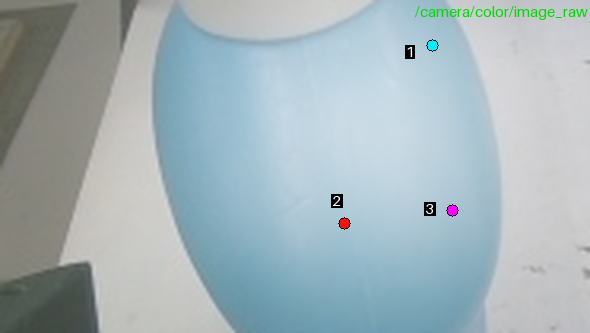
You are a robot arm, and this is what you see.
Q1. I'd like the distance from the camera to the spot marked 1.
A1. Approximately 3.8 inches.

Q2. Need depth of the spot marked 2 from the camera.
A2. Maybe 3.6 inches.

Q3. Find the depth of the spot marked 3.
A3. Estimated at 3.7 inches.

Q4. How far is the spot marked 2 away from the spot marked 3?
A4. It comes to 0.6 inches.

